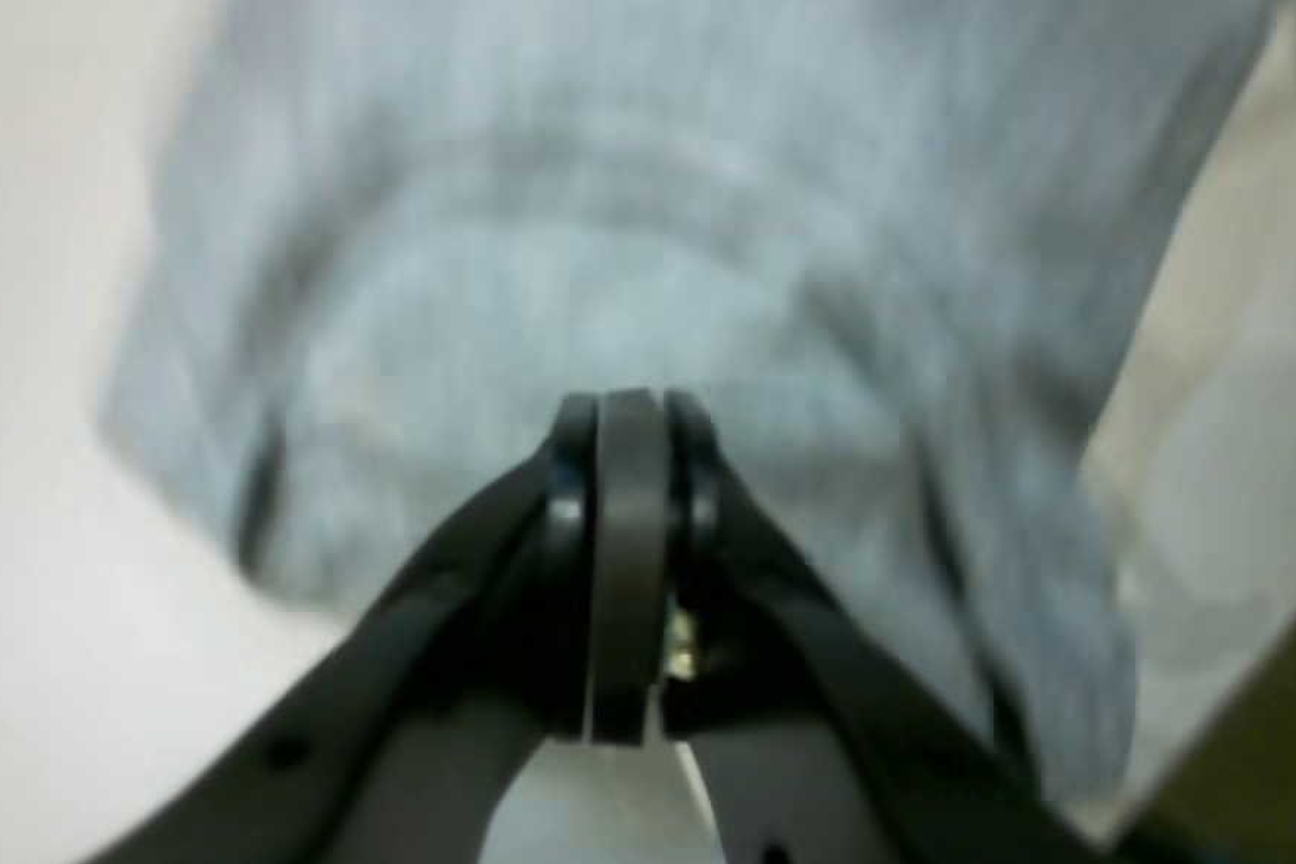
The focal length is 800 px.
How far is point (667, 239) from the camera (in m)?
0.180
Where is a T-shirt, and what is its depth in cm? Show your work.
Pixel: (705, 202)
Opposite edges: (188, 101), (1127, 348)
Apparent size = √((1127 - 188)² + (348 - 101)²) = 971 px
Real size ≈ 22.9 cm
Depth = focal length × real size / apparent size = 800 × 22.9 / 971 = 18.9 cm
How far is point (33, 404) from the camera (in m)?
0.180
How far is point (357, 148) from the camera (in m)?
0.181
